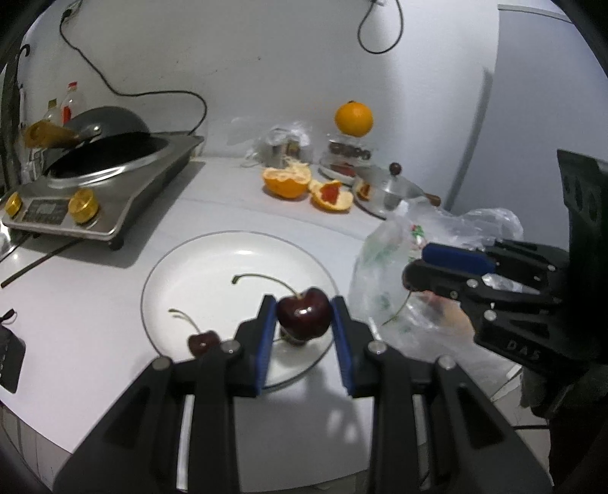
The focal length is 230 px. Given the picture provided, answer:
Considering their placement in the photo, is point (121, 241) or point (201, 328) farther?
point (121, 241)

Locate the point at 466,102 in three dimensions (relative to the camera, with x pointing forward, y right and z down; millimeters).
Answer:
(603, 644, -558)

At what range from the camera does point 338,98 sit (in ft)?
1.877

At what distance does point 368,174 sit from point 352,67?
1.217 feet

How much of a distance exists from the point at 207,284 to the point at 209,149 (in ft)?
1.691

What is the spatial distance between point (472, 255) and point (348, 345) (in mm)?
122

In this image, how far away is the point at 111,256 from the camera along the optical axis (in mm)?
231

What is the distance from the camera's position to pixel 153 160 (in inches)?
11.75

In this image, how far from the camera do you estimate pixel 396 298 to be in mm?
221

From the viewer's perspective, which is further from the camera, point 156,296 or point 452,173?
point 452,173

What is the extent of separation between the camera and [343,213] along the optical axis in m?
0.440

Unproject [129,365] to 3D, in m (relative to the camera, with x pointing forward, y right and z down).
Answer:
(0.141, -0.150, 0.104)

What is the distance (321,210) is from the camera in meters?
0.433

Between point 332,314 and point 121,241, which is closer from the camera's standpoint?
point 332,314

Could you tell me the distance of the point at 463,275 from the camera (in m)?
0.115

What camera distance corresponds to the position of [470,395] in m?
0.047

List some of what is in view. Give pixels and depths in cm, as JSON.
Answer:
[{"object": "metal lidded pot", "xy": [391, 192], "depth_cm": 41.9}, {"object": "wok", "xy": [111, 154], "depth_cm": 27.6}, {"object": "dark red cherry", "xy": [303, 318], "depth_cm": 10.9}, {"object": "white plate", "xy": [213, 266], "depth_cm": 24.6}, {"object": "whole orange", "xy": [353, 119], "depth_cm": 47.8}]

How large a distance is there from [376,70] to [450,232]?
54.3 centimetres
